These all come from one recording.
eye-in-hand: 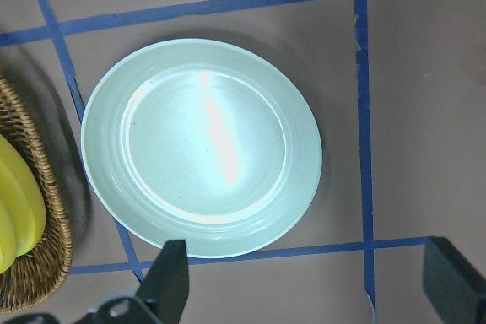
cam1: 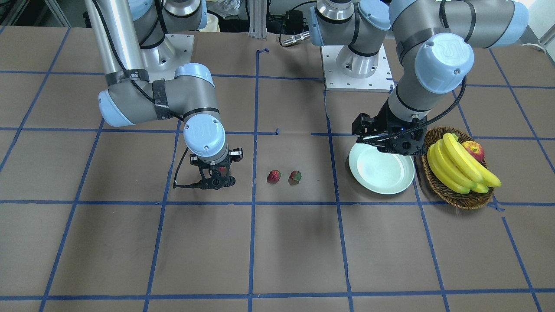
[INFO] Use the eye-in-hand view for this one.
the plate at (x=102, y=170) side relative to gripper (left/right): Left.
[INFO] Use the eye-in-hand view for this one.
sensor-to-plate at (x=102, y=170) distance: 13 inches.
